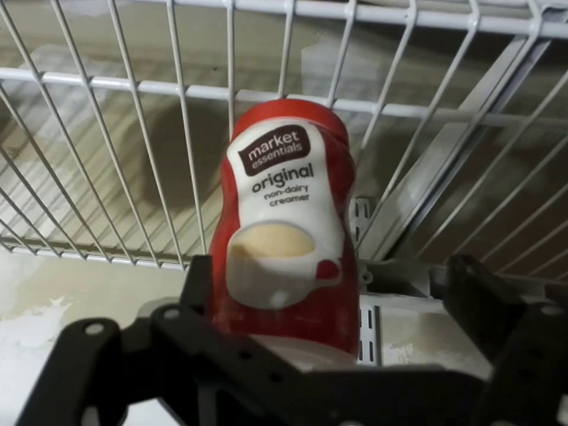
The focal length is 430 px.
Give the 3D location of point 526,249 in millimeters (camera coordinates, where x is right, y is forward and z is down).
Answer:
(181, 341, 28)

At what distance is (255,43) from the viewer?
0.646 ft

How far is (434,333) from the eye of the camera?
427mm

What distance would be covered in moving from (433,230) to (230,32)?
0.688ft

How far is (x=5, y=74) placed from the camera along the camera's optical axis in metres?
0.21

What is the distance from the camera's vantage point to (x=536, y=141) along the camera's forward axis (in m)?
0.24

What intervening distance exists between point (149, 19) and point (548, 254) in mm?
324

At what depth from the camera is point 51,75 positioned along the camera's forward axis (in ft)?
0.69

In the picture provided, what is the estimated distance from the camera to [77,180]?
0.30 metres

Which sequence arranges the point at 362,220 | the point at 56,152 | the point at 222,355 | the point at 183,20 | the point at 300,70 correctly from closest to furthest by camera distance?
the point at 222,355
the point at 183,20
the point at 300,70
the point at 56,152
the point at 362,220

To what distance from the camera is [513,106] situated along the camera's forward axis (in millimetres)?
223

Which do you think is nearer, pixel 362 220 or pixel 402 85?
pixel 402 85

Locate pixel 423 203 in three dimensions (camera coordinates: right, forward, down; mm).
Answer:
(92, 297, -6)

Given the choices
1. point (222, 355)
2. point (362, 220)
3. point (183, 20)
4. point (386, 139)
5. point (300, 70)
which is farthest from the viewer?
point (362, 220)

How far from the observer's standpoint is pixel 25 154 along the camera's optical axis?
10.91 inches

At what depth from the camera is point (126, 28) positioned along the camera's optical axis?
19.1 centimetres

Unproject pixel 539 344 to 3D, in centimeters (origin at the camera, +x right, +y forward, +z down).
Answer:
(5.5, 9.9, 2.9)

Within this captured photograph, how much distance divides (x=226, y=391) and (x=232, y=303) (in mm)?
61

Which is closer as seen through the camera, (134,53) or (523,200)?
(134,53)

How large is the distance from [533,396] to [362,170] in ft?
0.66

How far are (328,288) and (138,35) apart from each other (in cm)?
14.0

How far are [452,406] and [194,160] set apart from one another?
21.6cm

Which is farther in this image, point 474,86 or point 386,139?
point 386,139
